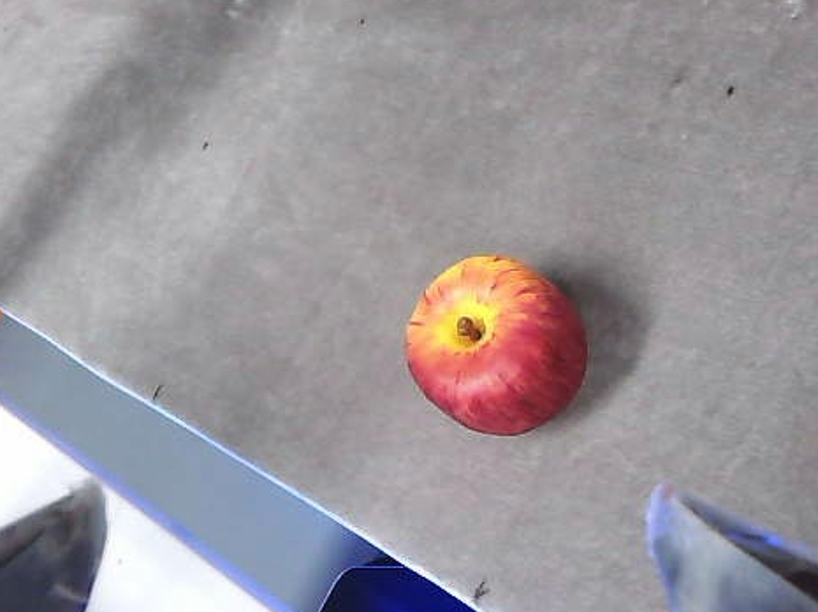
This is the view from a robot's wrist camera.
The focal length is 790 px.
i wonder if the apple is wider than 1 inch Yep.
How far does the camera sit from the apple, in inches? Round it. Around 12 inches.
